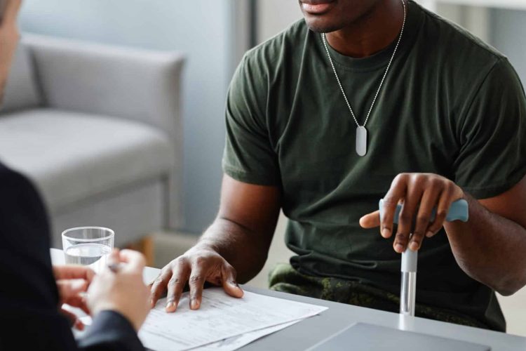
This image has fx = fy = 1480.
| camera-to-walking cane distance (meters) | 2.2 |
